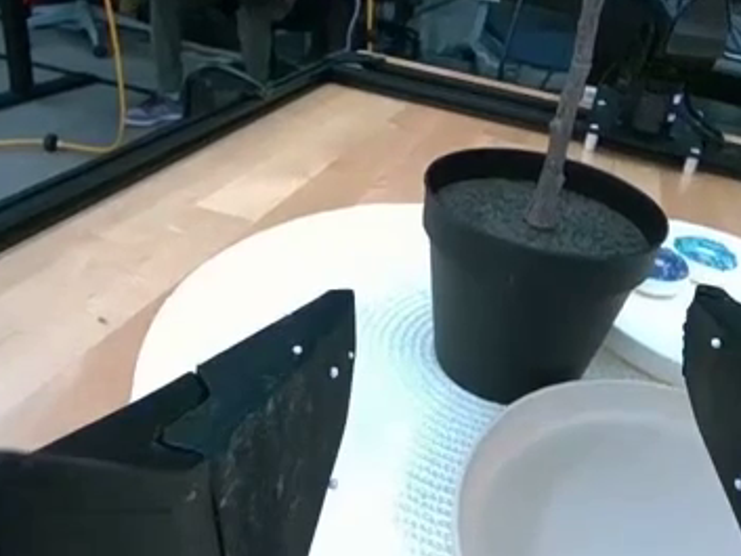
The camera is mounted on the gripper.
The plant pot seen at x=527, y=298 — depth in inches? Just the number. 11.8
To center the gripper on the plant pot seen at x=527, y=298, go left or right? right
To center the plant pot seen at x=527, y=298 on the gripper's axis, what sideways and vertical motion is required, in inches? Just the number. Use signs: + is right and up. [0.7, -3.4]
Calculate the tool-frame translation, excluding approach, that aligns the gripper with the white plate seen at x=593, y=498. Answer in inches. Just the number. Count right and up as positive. [1.8, -6.5]
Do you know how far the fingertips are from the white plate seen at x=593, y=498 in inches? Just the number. 8.6
